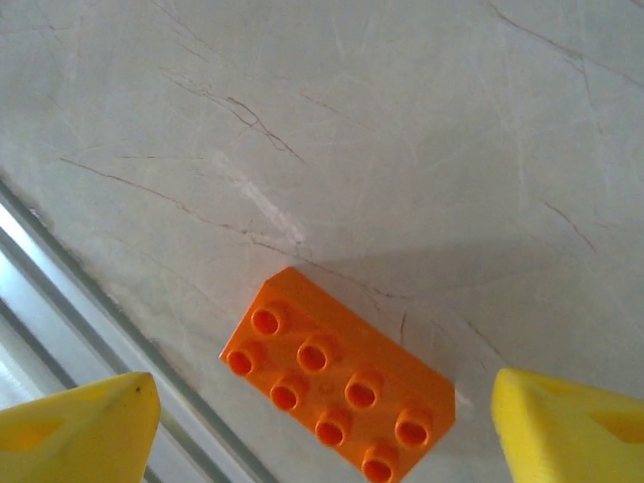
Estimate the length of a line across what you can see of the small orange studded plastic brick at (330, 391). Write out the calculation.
Actual size ≈ 3.5 cm
Opposite edges: (306, 426), (375, 330)
Size in pixels = sqrt((375 - 306)^2 + (426 - 330)^2) = 118 px
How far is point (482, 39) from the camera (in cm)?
10.0
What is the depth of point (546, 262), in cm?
10.5
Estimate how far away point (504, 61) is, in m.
0.100
